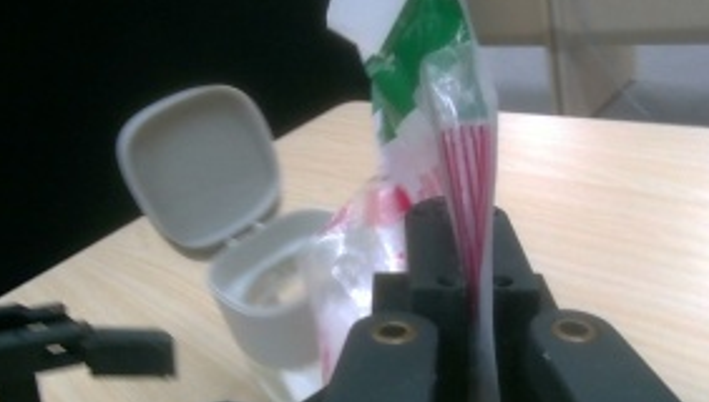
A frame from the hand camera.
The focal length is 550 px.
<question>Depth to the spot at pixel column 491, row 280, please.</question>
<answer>8.0 cm</answer>
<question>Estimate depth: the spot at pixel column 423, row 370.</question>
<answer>6.3 cm</answer>
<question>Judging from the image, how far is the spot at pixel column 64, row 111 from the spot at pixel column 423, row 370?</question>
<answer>69.4 cm</answer>
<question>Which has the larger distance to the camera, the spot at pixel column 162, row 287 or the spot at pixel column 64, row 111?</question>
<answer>the spot at pixel column 64, row 111</answer>
